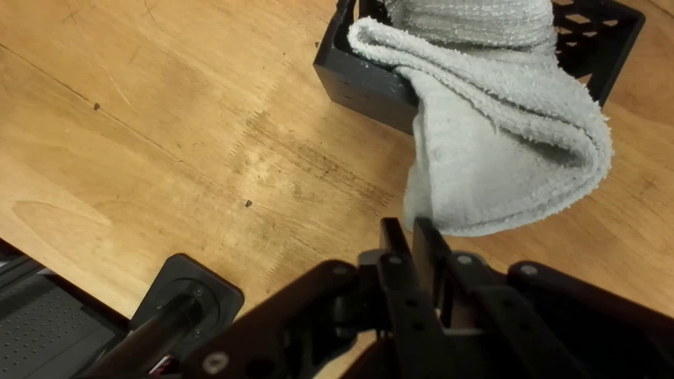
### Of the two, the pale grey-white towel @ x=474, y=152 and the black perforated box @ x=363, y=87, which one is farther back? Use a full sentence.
Of the pale grey-white towel @ x=474, y=152 and the black perforated box @ x=363, y=87, the one farther from the camera is the black perforated box.

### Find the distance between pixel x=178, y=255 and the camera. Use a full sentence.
Looking through the camera, pixel x=178, y=255 is about 13.2 in away.

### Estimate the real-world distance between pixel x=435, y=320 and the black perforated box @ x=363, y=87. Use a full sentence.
The straight-line distance between pixel x=435, y=320 and the black perforated box @ x=363, y=87 is 5.0 in.

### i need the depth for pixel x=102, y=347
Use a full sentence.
From the viewpoint of this photo, pixel x=102, y=347 is 43.0 in away.

